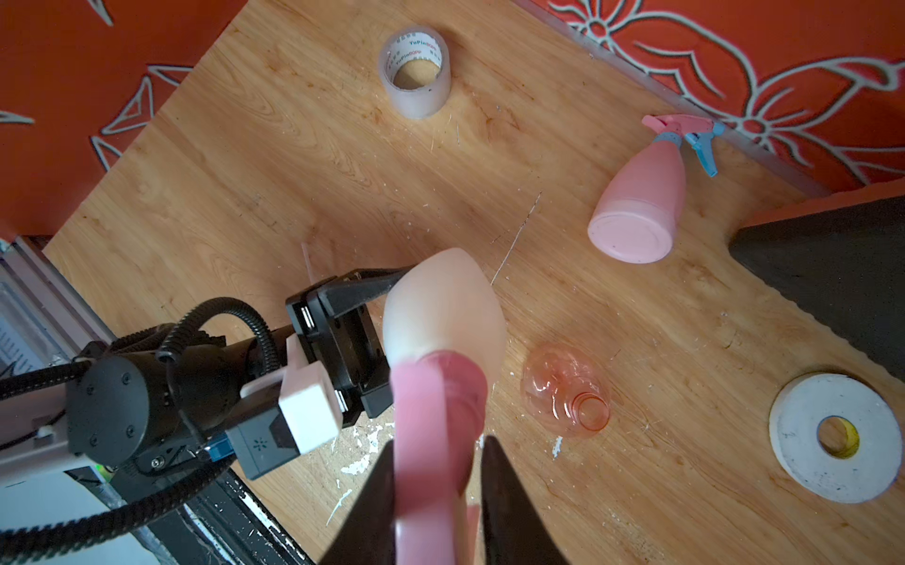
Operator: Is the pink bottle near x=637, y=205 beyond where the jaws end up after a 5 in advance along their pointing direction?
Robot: yes
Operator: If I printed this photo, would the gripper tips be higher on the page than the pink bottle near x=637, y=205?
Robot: No.
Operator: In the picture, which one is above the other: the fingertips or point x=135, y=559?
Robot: The fingertips appear above point x=135, y=559 in the picture.
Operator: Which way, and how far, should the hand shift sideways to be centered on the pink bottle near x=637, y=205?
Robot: Approximately 19.0 cm right.
